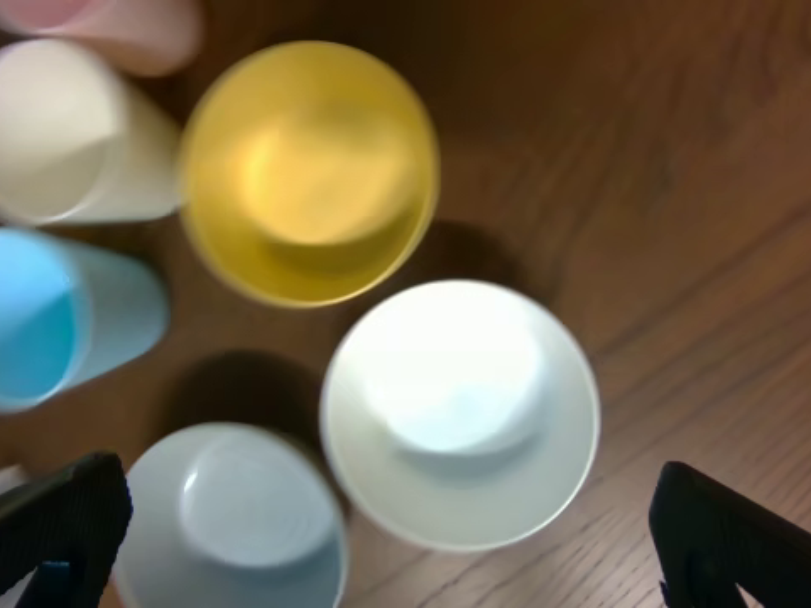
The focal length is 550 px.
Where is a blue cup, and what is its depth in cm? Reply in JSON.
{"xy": [51, 309], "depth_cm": 28.3}
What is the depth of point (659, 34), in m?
0.260
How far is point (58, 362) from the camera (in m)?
0.269
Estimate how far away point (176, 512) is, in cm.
30.4
